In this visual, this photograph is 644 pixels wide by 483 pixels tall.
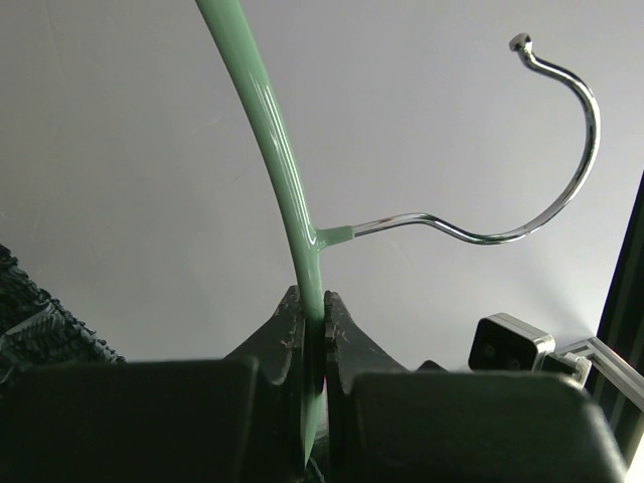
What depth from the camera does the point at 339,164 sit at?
0.463 m

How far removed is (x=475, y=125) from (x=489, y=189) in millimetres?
95

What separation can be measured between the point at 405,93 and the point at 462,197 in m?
0.165

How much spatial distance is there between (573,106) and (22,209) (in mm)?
644

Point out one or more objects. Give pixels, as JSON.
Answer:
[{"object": "chrome hook", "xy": [392, 222]}, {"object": "mint-green hanger", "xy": [269, 131]}]

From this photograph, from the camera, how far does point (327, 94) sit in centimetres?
42.1

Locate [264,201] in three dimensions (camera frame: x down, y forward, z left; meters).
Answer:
(-0.052, 0.466, 0.070)

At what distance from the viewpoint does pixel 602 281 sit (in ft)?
2.189

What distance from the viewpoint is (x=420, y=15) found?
400 mm

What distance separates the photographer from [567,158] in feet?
1.703

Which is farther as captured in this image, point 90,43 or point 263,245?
point 263,245

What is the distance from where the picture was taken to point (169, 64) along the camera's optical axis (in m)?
0.375

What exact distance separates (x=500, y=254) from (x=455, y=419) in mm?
610

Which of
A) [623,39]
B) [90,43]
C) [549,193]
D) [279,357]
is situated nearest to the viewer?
[279,357]

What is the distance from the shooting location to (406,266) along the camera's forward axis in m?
0.560

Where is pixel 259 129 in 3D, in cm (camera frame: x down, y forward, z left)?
(-2.5, 8.4, 1.4)

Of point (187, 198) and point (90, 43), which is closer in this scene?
point (90, 43)

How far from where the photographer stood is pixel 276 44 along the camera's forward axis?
15.25 inches
